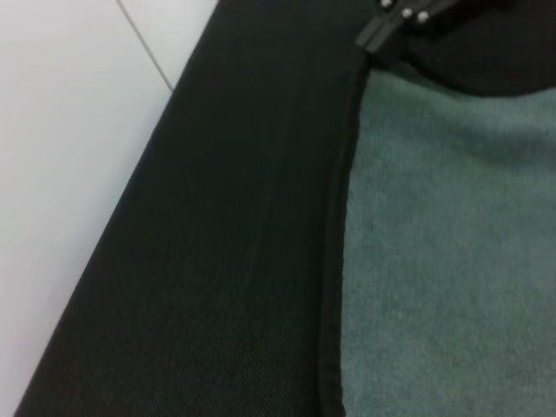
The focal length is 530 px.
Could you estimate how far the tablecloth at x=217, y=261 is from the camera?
roughly 36.3cm

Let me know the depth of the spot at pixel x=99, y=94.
roughly 42.6cm

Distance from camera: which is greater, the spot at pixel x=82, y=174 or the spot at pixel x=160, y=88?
the spot at pixel x=160, y=88

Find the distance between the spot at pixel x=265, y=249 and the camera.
roughly 35.9cm

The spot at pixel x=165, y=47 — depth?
roughly 49.5cm

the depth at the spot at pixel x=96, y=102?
roughly 42.3cm

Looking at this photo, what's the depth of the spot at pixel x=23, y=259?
roughly 36.2cm

